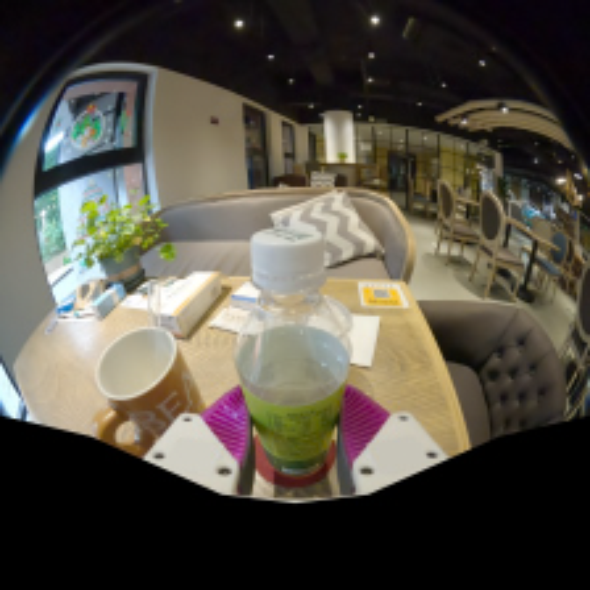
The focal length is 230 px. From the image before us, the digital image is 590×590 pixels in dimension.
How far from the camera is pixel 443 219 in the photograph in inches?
90.24

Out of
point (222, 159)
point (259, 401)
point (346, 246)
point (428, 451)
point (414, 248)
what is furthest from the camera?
point (222, 159)

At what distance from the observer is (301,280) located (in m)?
0.08

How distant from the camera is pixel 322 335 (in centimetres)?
8.7

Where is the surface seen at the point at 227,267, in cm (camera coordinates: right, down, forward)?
(-35.4, -13.6, 114.8)

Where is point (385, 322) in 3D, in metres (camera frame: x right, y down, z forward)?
(0.159, 0.051, 0.387)

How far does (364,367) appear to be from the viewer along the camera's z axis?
30.4cm

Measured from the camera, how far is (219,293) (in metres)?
0.49

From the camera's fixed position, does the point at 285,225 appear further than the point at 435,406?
Yes

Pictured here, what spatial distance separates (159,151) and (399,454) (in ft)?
7.49

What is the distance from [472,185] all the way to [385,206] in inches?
229.11

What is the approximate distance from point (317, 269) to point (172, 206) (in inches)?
72.08

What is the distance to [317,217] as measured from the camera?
1.14 m

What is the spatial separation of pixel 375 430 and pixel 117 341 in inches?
9.06

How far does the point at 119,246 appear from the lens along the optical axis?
0.48 metres

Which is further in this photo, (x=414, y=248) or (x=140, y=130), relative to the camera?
(x=140, y=130)

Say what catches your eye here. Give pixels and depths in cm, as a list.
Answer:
- leafy green plant (119,233): 45.9 cm
- white tissue box (185,298): 38.6 cm
- white ceramic mug (138,385): 18.4 cm
- round wooden table (422,370): 28.5 cm
- cushion (327,222): 111.5 cm
- grey upholstered sofa (238,225): 145.6 cm

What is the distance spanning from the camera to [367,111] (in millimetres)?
3897
